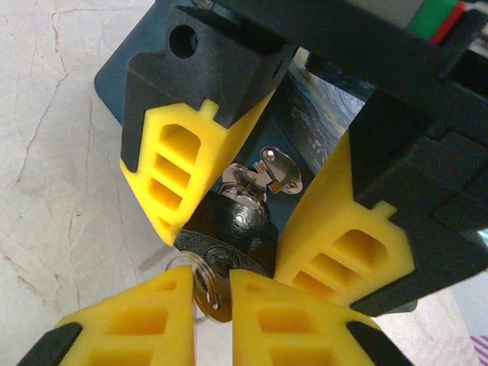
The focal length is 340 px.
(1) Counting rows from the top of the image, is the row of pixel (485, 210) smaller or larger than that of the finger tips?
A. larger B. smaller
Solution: B. smaller
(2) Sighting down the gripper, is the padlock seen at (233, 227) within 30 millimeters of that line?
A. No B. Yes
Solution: B. Yes
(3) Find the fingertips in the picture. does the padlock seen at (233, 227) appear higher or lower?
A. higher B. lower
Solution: A. higher
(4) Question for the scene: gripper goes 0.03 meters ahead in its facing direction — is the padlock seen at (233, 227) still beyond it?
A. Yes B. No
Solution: B. No
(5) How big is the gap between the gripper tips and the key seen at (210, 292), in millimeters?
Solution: 3 millimeters.
